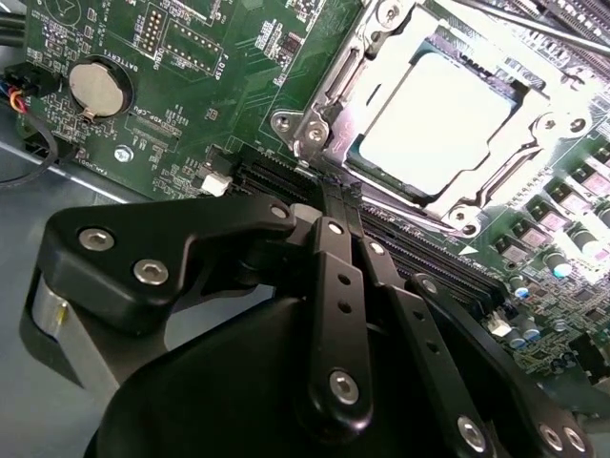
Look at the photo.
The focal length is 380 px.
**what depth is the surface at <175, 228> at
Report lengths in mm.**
That's 85 millimeters.

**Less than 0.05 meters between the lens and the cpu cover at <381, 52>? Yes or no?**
No

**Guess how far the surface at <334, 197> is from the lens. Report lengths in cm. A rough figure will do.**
I'd say 14 centimeters.

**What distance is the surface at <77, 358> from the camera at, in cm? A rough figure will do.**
Maybe 7 centimeters.

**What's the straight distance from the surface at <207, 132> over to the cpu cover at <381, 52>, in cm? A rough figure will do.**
I'd say 7 centimeters.

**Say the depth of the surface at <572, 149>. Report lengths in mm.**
About 143 millimeters.

